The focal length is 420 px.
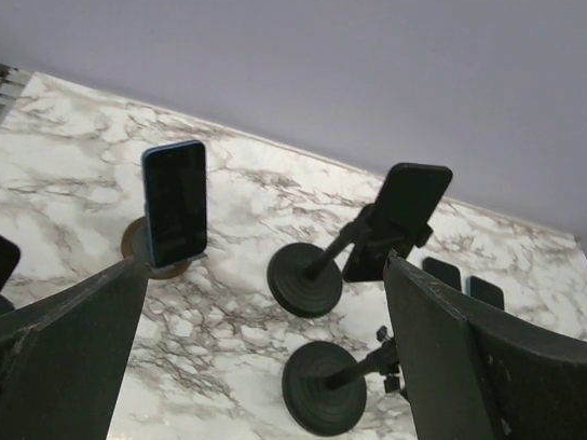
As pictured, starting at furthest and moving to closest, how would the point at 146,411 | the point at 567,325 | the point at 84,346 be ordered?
the point at 567,325 → the point at 146,411 → the point at 84,346

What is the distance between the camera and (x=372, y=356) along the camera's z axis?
0.428 m

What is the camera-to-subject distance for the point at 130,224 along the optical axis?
0.535m

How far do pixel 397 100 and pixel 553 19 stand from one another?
22.3 cm

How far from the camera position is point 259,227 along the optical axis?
2.055 feet

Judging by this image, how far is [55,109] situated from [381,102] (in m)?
0.491

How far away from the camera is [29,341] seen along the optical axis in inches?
3.18

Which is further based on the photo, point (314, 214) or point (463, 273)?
point (463, 273)

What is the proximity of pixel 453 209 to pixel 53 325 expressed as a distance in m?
0.822

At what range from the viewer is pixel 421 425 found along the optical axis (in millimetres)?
114

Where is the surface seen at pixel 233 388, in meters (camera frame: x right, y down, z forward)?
(-0.070, 0.196, 0.489)

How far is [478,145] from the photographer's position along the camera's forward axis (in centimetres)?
74.0

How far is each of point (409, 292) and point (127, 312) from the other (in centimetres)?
8.7

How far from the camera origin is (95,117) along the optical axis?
2.025 feet

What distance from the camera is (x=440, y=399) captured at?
100 mm

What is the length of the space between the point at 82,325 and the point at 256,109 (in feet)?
2.039

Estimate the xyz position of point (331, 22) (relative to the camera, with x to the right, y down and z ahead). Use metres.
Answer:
(0.051, -0.267, 0.565)

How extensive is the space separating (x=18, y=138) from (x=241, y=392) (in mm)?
439

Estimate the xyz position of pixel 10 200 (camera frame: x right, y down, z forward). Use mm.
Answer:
(-346, -24, 502)

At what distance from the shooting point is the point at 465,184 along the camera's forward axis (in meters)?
0.827

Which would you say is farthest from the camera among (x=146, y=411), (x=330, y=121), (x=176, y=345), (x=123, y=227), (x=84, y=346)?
(x=330, y=121)

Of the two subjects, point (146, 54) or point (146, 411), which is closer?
point (146, 411)
